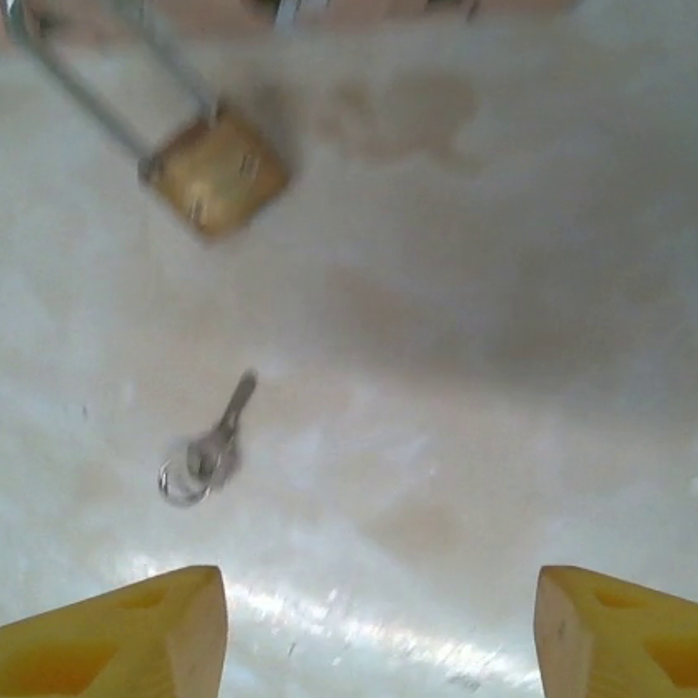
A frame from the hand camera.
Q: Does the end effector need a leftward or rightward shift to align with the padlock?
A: left
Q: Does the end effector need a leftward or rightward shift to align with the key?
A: left
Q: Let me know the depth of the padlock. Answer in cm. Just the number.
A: 16.5
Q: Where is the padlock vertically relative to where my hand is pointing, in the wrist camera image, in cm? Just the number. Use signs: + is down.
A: -4.2
